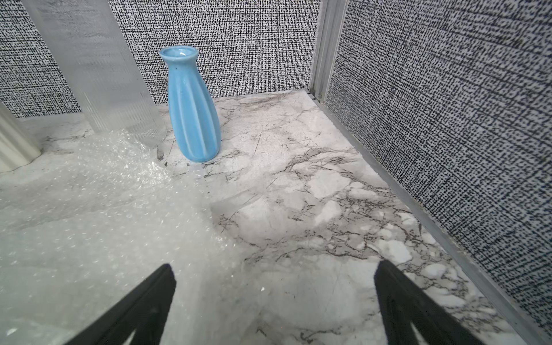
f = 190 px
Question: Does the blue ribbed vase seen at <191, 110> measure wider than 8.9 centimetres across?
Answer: no

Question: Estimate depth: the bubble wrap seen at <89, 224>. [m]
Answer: 0.208

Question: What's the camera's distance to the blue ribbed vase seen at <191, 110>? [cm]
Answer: 21.9

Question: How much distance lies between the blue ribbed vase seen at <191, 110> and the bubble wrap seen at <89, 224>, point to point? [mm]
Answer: 158

